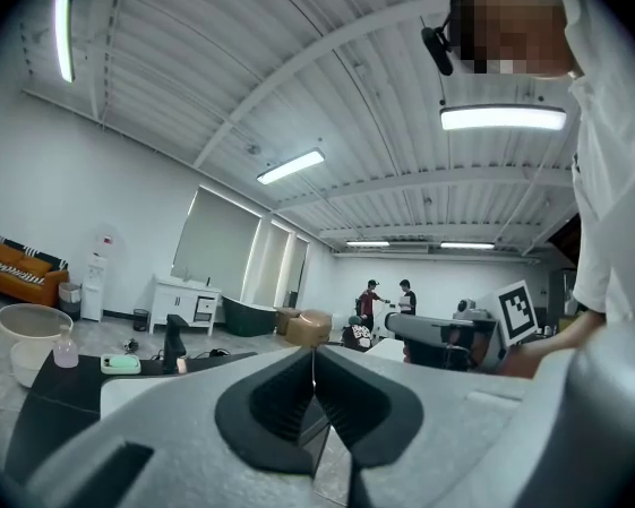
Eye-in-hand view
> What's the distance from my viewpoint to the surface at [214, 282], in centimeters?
310.2 cm
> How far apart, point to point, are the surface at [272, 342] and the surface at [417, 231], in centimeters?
386.6 cm
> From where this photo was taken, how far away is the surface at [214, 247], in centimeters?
309.2 cm
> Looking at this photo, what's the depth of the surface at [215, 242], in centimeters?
311.1 cm
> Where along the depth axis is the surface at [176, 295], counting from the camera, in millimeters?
2040 mm
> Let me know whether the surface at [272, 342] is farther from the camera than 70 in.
Yes
